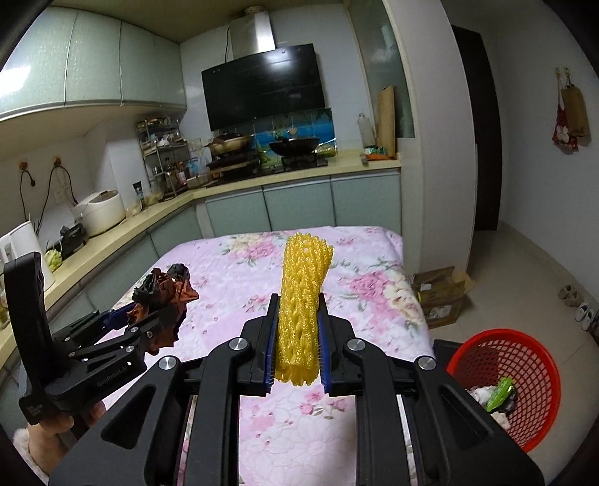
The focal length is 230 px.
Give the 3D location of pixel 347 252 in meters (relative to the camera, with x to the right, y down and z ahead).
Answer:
(0.109, 0.015, 0.494)

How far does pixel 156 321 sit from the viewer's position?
15.4cm

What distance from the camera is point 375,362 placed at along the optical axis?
0.215ft

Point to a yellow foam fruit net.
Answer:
[303,299]

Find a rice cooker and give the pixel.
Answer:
(99, 211)

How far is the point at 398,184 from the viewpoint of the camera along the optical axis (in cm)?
111.4

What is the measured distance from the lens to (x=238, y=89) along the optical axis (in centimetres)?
131.4

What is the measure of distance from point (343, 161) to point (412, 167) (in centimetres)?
46.4

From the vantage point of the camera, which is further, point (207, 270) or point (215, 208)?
point (215, 208)

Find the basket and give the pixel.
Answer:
(505, 377)

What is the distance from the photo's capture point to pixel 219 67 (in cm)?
122.7

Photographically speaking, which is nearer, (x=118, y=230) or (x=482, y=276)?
(x=118, y=230)

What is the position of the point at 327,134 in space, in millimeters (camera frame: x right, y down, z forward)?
(221, -810, 1529)

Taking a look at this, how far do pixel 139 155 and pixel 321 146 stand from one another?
4.252 feet

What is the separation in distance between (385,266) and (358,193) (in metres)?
0.824

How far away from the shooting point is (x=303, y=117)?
1488 millimetres

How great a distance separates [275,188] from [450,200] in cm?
87.8

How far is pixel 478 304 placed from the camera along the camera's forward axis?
1.005 m

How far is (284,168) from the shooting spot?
1.307 metres

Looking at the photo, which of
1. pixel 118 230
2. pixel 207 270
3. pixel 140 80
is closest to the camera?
pixel 207 270
